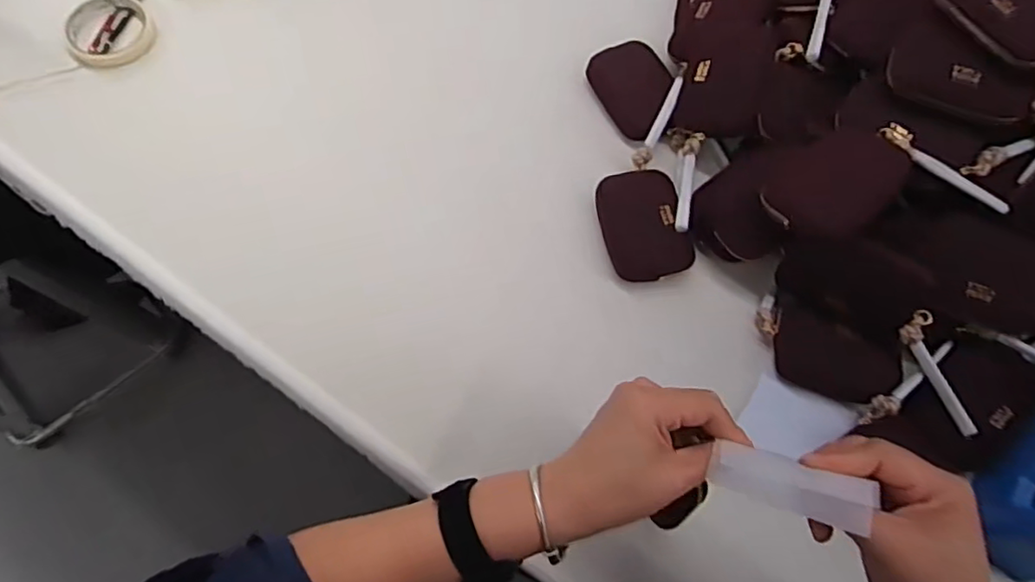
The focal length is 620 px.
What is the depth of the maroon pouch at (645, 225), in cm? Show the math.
Edges: (622, 172), (656, 281)
Physical size ≈ 11.5 cm
Size in pixels = √((656 − 622)² + (281 − 172)²) = 114 px
Distance from the camera = focal length × physical size ÷ size in pixels = 620 × 11.5 ÷ 114 = 62.5 cm
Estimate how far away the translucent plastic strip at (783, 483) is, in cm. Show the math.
Edges: (709, 463), (876, 511)
Physical size ≈ 10.0 cm
Size in pixels = √((876 − 709)² + (511 − 463)²) = 174 px
Distance from the camera = focal length × physical size ÷ size in pixels = 620 × 10.0 ÷ 174 = 35.6 cm
